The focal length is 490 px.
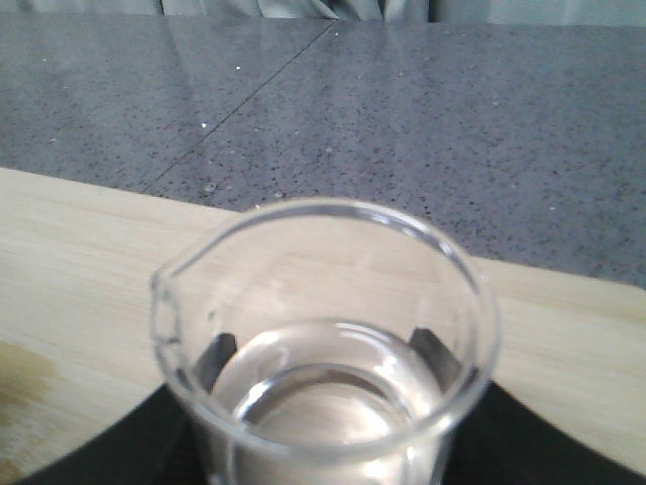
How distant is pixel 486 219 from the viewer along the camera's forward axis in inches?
8.44

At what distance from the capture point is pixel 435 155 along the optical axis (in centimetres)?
26.2

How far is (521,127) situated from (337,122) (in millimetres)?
105

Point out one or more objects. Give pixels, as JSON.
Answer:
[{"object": "clear glass beaker", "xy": [323, 344]}]

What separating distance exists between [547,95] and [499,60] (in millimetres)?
69

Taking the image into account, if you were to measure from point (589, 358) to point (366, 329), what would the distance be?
6.0 cm

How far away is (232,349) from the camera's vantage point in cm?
10.5

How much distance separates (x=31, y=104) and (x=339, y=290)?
0.313 meters

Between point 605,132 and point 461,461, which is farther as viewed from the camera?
point 605,132

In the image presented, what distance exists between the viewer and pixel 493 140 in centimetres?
26.9

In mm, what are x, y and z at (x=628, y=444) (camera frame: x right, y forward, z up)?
(69, 114, -48)

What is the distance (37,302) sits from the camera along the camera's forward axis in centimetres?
16.7

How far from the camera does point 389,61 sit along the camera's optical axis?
0.380 m

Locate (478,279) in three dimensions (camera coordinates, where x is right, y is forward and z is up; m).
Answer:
(0.048, 0.157, -0.015)

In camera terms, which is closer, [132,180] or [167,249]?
[167,249]

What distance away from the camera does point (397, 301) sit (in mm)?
155

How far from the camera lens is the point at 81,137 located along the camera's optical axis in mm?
308
